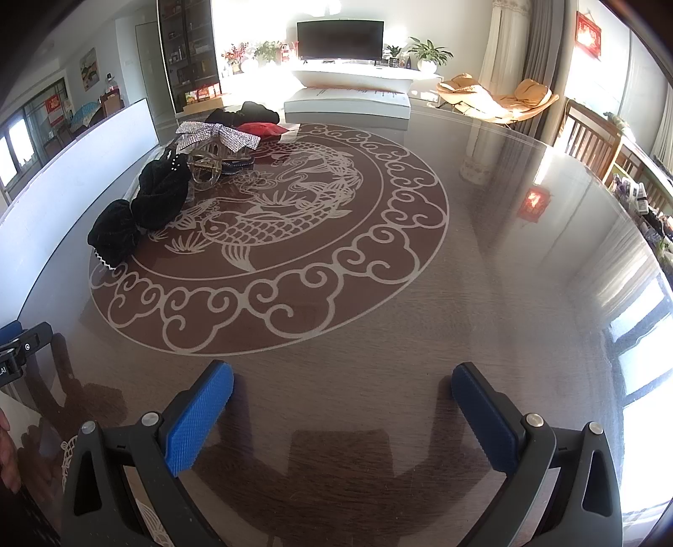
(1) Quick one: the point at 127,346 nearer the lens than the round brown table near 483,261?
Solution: Yes
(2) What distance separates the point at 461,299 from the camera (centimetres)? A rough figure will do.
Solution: Around 14 cm
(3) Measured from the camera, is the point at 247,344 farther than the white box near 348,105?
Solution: No
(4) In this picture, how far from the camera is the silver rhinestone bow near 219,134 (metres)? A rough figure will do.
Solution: Around 0.19 m
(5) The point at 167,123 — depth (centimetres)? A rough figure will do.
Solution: Around 44 cm
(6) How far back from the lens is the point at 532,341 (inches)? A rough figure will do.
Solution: Around 5 in
